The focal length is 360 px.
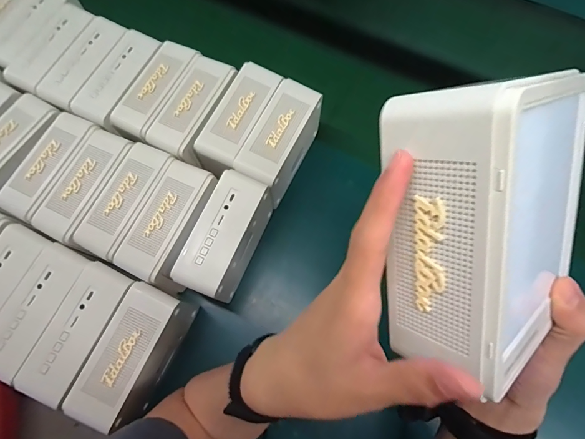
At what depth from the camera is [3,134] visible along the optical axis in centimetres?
42.8

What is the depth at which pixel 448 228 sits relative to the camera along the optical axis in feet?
0.493

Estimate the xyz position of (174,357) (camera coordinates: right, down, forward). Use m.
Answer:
(-0.145, 0.170, 0.443)

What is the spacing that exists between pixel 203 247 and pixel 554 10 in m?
0.833

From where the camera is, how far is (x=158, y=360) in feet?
1.273

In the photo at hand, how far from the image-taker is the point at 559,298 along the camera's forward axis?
0.648ft

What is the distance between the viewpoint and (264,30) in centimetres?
88.5

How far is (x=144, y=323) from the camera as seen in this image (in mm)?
362

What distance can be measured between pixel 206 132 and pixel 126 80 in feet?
0.425

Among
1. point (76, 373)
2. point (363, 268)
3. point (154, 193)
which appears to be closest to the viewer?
point (363, 268)

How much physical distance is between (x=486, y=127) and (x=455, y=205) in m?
0.033

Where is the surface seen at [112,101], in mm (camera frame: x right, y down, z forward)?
(-222, -146, 439)

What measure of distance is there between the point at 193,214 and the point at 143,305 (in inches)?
4.24

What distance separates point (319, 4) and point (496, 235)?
0.858 meters

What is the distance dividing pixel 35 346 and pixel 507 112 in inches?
17.11

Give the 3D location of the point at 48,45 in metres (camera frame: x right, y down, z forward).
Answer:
(-0.320, -0.228, 0.465)

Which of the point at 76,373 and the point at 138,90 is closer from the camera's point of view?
the point at 76,373

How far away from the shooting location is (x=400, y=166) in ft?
0.484

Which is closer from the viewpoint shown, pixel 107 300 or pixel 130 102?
pixel 107 300

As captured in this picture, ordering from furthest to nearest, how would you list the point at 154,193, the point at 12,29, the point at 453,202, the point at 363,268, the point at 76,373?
the point at 12,29, the point at 154,193, the point at 76,373, the point at 363,268, the point at 453,202

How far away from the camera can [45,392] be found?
0.343 meters

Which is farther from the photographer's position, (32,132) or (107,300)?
(32,132)

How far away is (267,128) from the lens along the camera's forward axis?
42.6cm
